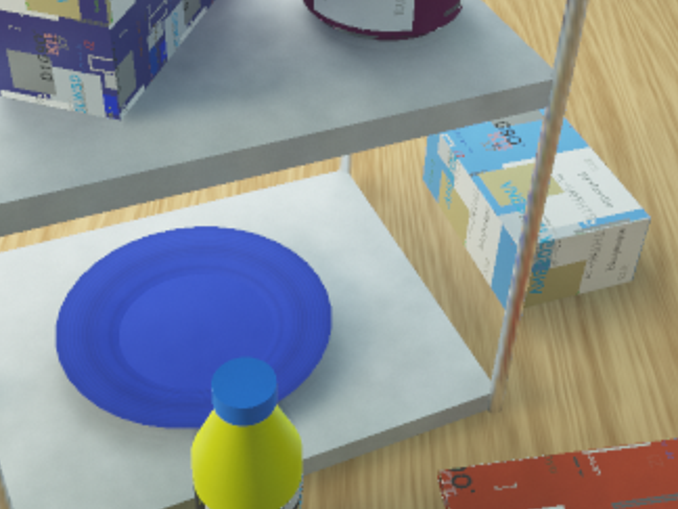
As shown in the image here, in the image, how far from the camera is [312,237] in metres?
0.78

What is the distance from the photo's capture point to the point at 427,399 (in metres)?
0.67

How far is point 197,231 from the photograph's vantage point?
75.7cm

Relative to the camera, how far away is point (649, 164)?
0.89 meters

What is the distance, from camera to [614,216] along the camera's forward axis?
28.78 inches

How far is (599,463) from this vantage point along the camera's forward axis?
0.64 metres

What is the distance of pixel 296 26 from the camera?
1.737ft

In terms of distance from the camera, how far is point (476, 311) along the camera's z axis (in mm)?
750

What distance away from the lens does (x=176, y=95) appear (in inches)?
18.87
